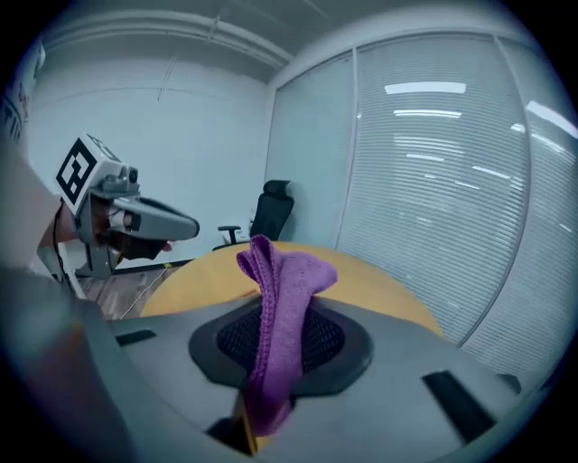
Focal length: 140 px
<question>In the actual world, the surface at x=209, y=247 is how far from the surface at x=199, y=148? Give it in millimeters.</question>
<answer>Just about 1257 mm.</answer>
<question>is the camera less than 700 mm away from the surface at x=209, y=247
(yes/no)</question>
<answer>no</answer>
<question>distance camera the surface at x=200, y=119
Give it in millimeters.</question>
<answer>Looks like 1156 mm.</answer>
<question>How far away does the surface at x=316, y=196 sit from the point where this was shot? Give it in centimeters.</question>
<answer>It's about 114.1 cm away.</answer>
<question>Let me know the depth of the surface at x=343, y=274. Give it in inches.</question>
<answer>It's 23.4 in away.</answer>
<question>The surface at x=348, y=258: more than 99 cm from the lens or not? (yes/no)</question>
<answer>no</answer>
